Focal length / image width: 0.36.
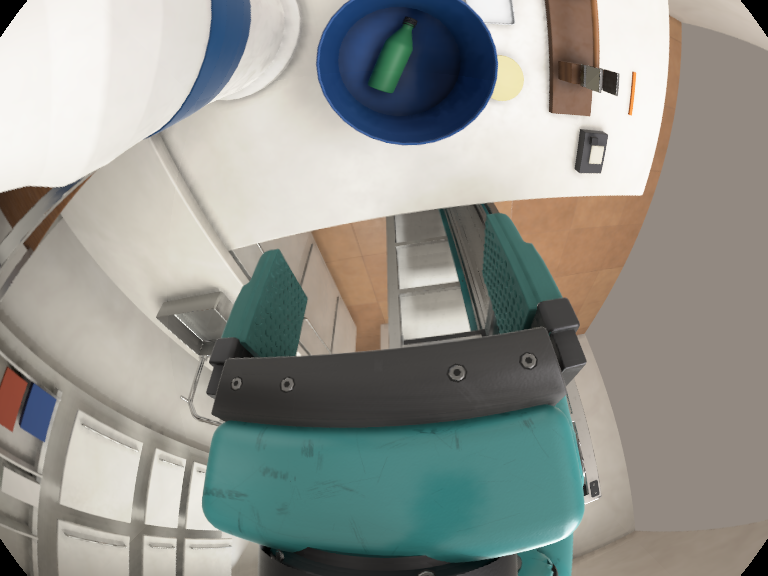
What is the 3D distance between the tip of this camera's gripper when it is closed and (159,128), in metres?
0.386

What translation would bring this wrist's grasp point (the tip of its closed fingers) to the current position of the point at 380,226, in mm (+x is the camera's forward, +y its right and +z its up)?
(1700, -24, 401)

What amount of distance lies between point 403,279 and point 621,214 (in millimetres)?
1994

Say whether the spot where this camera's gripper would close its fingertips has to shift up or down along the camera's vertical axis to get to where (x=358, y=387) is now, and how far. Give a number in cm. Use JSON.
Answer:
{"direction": "down", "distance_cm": 3.7}

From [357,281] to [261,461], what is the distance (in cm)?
218.9

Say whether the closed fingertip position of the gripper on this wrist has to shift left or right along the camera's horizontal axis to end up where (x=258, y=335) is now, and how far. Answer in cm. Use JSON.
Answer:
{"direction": "left", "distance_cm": 4.8}

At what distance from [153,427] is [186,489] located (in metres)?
0.483

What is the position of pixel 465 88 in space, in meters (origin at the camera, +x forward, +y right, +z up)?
(0.437, 0.164, 0.400)

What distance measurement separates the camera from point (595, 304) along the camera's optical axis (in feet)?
8.291

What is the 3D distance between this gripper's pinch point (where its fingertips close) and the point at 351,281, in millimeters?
2117

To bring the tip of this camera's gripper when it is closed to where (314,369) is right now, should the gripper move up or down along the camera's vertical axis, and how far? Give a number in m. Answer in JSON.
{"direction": "down", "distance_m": 0.034}

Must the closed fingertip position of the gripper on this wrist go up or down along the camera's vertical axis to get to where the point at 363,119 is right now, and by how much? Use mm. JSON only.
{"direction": "up", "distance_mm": 306}

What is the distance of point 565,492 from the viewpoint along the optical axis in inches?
1.40

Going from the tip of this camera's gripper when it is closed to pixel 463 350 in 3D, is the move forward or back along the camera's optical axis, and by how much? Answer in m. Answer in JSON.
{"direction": "back", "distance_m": 0.067}

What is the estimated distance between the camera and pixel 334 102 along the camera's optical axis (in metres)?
0.382

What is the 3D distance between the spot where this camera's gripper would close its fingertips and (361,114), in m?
0.480

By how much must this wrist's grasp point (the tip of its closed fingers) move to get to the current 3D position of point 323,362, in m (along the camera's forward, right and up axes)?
(-0.061, -0.016, -0.033)

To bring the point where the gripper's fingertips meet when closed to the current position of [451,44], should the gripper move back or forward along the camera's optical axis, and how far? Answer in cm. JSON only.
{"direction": "forward", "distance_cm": 29.3}

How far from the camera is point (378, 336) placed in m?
2.855

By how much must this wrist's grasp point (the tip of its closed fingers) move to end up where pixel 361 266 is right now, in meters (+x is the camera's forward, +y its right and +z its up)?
(1.976, -0.173, 0.152)
